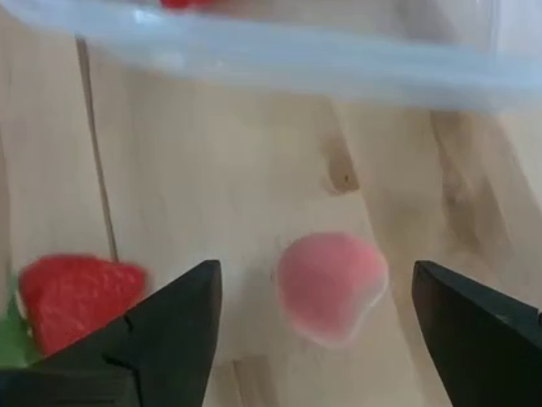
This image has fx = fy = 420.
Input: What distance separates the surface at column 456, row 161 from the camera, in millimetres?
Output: 145 millimetres
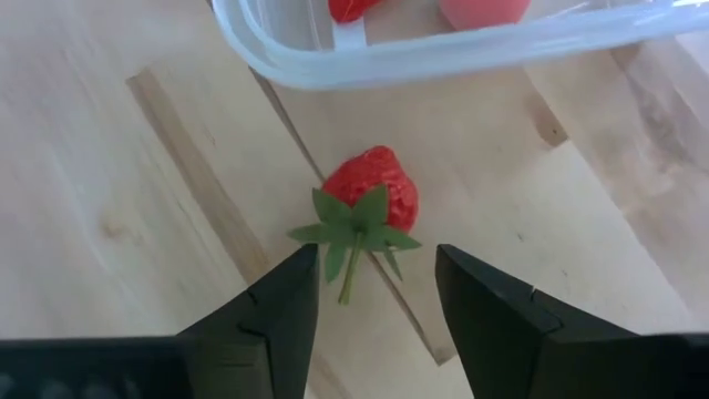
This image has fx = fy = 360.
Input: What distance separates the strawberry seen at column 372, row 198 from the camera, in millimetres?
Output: 113 millimetres
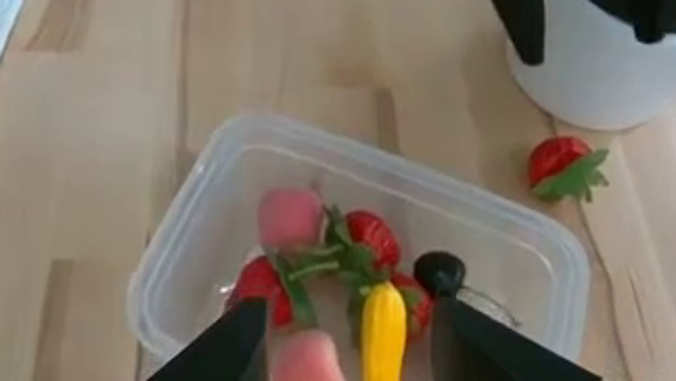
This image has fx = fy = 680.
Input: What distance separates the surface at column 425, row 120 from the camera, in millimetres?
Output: 394 millimetres
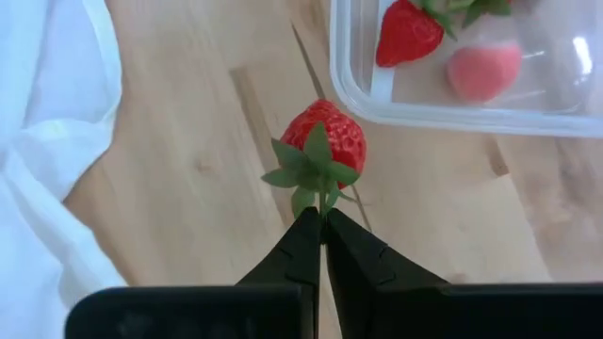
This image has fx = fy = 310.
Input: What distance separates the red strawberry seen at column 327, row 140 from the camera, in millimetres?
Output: 113 millimetres
